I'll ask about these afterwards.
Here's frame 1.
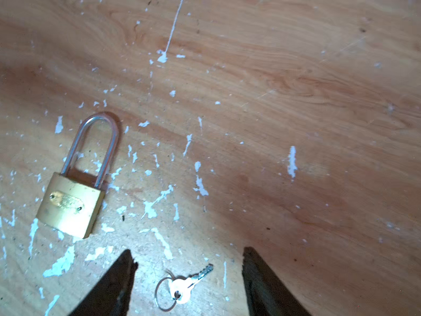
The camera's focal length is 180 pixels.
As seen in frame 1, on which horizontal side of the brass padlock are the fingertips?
Right
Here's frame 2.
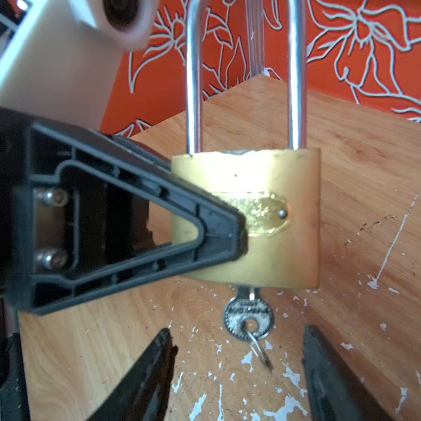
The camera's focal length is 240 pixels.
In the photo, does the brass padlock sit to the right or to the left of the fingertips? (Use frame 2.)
Right
